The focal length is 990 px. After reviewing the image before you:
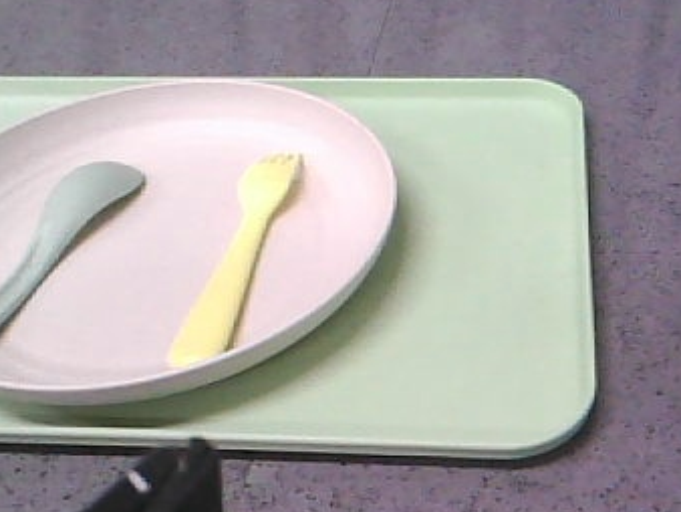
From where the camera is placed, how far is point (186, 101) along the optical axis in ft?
1.790

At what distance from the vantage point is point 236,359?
0.382m

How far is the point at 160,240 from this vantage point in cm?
48.1

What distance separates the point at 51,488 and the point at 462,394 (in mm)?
157

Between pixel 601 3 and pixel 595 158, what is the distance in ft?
0.606

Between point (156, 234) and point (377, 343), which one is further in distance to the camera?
point (156, 234)

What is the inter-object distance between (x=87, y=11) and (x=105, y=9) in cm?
1.2

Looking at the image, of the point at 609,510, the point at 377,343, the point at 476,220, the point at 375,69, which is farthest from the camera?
the point at 375,69

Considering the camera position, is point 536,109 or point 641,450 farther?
point 536,109

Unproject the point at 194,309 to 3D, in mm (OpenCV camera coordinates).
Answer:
(-63, 23, 438)

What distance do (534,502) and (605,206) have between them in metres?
0.179

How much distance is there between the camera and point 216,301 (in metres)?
0.440

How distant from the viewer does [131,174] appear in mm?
513

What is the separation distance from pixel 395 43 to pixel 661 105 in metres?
0.176

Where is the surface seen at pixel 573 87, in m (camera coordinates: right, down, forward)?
(0.134, -0.097, 0.563)

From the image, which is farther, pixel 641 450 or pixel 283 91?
pixel 283 91

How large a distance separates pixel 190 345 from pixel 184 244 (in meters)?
0.072

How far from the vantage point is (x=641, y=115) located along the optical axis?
532 millimetres

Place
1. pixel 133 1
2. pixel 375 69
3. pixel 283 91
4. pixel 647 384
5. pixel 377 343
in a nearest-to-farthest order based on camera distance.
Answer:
pixel 647 384, pixel 377 343, pixel 283 91, pixel 375 69, pixel 133 1

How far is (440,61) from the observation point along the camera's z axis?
0.604 metres

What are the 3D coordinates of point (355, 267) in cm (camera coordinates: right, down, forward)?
(0.7, 0.5, 44.8)

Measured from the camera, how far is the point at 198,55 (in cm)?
64.0

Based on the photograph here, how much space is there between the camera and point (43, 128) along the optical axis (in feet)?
1.737
